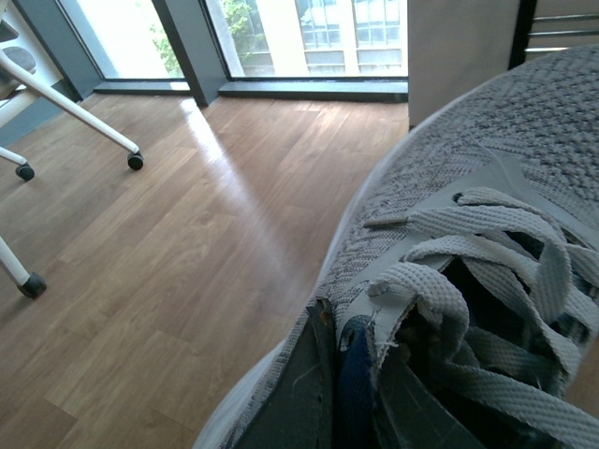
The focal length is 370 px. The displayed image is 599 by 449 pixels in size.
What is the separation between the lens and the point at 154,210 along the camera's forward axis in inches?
44.15

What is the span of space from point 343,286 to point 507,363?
4.5 centimetres

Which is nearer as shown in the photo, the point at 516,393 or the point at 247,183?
the point at 516,393

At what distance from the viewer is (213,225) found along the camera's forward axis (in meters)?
0.997

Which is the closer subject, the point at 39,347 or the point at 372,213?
the point at 372,213

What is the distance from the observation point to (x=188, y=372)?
0.697 meters

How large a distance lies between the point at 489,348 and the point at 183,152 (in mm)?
1383

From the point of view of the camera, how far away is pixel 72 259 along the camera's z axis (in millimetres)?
1036

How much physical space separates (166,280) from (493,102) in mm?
867

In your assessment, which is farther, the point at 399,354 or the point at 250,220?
the point at 250,220

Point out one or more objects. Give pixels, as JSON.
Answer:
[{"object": "tall window", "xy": [318, 37]}]

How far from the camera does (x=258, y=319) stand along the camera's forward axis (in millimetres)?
748

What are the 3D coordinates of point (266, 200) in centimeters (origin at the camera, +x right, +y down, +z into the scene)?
(-9.1, -8.1, 103.3)

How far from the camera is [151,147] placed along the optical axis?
1439 mm

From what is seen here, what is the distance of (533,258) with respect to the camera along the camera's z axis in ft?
0.299

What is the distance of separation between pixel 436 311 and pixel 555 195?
0.060 metres

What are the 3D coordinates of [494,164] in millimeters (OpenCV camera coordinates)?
(62, -21, 118)

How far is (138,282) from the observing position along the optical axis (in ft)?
2.990
